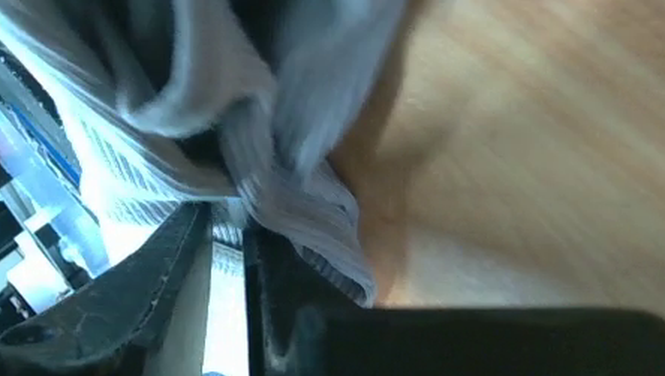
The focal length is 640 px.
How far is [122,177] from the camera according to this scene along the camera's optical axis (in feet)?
0.37

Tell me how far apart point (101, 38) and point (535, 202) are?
2.56 inches

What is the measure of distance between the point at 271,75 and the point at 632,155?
4.7 centimetres

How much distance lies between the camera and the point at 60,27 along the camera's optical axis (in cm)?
8.5

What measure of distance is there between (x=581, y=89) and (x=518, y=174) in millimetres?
19

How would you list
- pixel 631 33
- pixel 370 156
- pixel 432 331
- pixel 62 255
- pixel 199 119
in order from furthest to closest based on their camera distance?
pixel 62 255, pixel 370 156, pixel 199 119, pixel 631 33, pixel 432 331

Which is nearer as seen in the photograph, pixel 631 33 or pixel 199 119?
pixel 631 33

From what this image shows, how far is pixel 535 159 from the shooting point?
84 mm

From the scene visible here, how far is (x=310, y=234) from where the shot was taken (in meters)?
0.12

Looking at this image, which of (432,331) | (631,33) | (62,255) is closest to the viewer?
(432,331)

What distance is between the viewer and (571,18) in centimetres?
6.6

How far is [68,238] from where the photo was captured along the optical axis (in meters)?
0.73

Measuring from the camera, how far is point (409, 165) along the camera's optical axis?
0.11 metres

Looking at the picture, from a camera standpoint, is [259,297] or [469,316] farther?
[259,297]

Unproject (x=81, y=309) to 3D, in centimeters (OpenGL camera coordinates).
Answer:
(-3.3, -1.6, -8.2)

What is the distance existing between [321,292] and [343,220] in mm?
35

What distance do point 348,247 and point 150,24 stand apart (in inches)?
2.27

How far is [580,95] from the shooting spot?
2.83 inches

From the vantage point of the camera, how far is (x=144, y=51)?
92mm

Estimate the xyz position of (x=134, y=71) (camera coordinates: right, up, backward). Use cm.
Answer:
(-3.0, 1.7, -9.2)

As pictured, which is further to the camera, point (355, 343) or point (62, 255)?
point (62, 255)

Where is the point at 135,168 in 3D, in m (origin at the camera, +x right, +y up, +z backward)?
(-0.033, 0.003, -0.105)

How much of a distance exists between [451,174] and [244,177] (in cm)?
3.3
